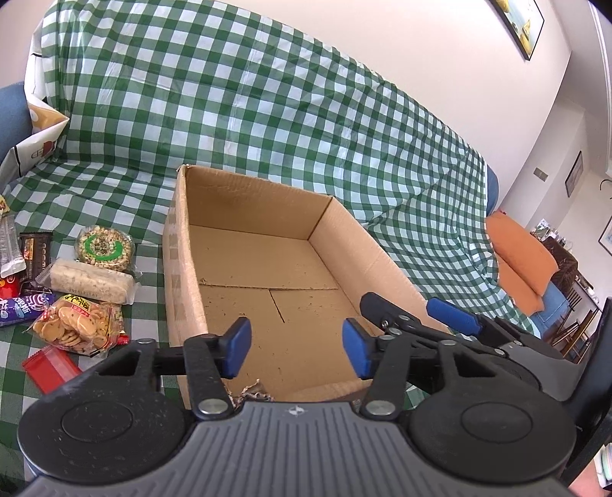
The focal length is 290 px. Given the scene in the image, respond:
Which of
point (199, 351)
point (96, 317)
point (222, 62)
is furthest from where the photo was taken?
point (222, 62)

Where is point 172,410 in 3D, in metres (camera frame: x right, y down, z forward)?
(-0.029, 0.036, 0.055)

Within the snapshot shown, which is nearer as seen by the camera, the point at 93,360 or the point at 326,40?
the point at 93,360

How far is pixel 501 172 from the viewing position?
4.695ft

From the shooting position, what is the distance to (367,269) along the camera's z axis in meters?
0.447

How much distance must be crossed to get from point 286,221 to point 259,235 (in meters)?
0.053

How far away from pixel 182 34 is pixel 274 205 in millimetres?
455

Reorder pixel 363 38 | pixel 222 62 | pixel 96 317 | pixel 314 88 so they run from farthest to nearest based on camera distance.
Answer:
pixel 363 38 > pixel 314 88 > pixel 222 62 > pixel 96 317

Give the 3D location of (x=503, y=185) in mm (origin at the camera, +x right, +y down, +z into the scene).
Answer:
(1402, -478, 1534)

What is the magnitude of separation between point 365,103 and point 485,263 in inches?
32.27

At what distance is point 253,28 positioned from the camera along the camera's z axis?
505mm

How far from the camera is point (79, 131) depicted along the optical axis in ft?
1.353

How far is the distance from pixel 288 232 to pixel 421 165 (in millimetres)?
644

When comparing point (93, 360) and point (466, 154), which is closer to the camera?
point (93, 360)

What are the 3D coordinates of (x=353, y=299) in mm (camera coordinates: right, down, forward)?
(90, 72, 456)

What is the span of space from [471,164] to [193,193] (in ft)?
3.946

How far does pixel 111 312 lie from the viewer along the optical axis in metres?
0.265

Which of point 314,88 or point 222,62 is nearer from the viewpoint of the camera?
point 222,62

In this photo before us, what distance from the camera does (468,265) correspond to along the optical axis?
955 millimetres

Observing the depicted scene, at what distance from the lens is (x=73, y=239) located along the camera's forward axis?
325 mm

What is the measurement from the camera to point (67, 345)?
198mm

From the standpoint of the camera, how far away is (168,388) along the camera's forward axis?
24.5 centimetres

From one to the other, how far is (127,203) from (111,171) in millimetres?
133
